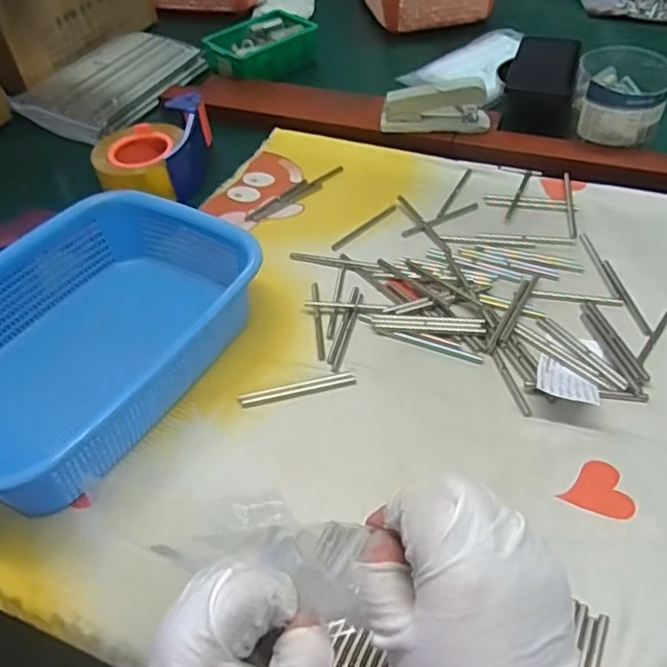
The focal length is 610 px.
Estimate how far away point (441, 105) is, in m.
0.688
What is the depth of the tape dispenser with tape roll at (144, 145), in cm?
70.6
